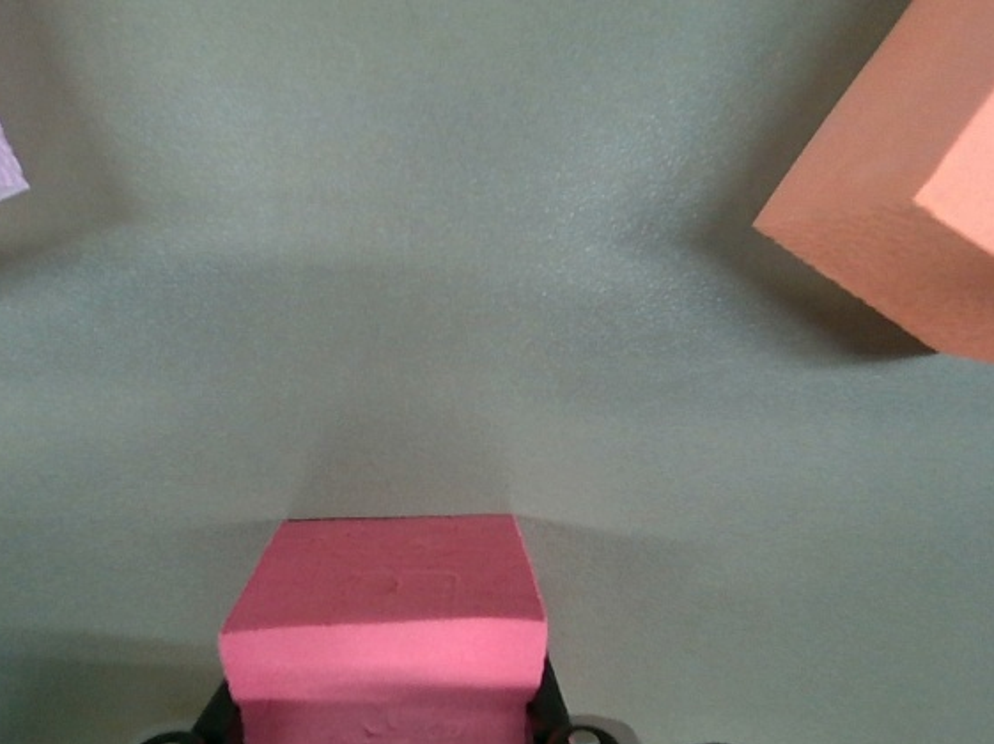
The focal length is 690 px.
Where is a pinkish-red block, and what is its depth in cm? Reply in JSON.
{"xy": [385, 642], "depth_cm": 12.1}
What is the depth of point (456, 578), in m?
0.138
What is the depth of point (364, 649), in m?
0.121
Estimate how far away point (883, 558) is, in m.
0.182
